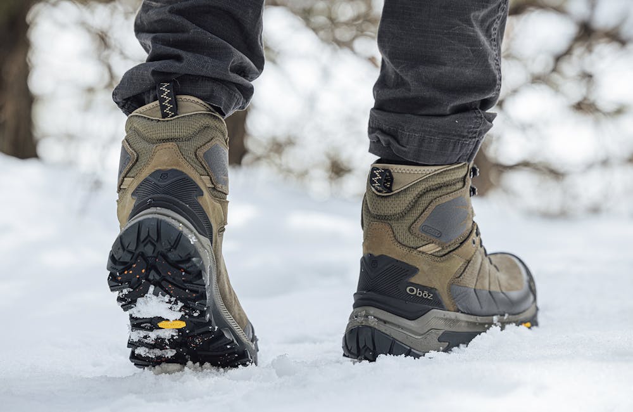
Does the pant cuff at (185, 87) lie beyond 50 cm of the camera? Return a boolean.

True

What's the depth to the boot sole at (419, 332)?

98.5 cm.

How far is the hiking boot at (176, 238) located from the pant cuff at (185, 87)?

18.0 cm.

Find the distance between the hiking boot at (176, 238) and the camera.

85.4 cm.

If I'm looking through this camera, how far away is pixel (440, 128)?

97.7 cm.

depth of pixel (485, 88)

98.5 cm.

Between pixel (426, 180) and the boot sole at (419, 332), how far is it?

17.6 cm.

